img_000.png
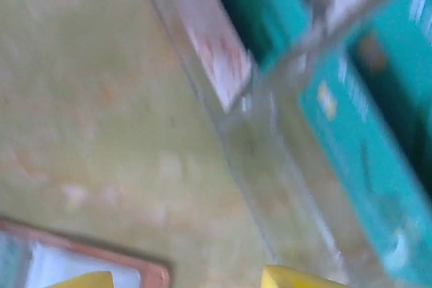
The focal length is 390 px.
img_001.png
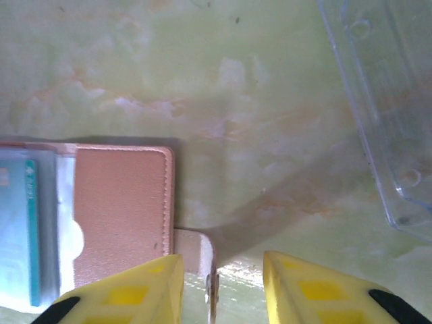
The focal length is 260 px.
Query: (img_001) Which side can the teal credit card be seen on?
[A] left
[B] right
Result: [A]
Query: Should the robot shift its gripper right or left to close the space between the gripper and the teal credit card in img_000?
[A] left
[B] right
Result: [B]
